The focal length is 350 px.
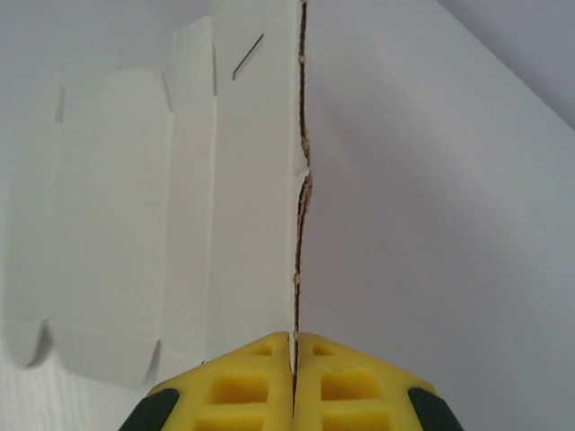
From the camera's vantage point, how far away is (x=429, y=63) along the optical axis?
1.559ft

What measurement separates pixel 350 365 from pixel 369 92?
1.355ft

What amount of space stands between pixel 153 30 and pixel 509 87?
47.3cm

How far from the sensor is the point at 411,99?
434 millimetres

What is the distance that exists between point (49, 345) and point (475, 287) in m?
0.339

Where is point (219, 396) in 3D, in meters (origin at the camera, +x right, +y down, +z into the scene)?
(-0.014, 0.036, 0.069)

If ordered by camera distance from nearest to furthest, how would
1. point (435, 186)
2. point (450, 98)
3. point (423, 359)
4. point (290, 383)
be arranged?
point (290, 383) < point (423, 359) < point (435, 186) < point (450, 98)

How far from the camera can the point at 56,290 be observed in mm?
239

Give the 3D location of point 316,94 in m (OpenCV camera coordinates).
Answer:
(0.033, -0.144, 0.420)

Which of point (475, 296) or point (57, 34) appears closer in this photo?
point (475, 296)

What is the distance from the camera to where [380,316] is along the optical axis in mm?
292

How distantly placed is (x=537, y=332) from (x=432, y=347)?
3.87 inches

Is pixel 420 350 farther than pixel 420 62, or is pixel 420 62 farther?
pixel 420 62

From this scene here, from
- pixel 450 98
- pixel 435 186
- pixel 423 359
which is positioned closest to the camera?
pixel 423 359

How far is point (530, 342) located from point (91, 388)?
34.0cm

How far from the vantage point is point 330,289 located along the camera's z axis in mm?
299

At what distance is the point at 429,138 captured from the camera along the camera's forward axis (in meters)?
0.402

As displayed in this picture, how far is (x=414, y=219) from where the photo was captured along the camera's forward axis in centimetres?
34.4

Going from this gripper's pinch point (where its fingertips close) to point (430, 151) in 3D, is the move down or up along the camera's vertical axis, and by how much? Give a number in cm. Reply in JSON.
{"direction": "up", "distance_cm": 10.7}

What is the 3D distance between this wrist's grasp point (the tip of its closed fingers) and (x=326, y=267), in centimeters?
21.8

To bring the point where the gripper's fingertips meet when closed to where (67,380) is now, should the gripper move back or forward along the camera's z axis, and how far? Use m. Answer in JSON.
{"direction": "forward", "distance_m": 0.137}

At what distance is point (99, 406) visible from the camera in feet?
0.745

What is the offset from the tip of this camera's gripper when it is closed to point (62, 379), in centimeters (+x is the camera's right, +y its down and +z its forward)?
(-15.2, 7.4, 13.7)

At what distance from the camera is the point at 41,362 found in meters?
0.233

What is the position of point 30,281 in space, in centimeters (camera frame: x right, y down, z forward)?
(-18.0, 4.7, 24.3)

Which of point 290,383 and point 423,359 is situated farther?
point 423,359

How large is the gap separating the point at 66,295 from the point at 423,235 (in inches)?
11.79
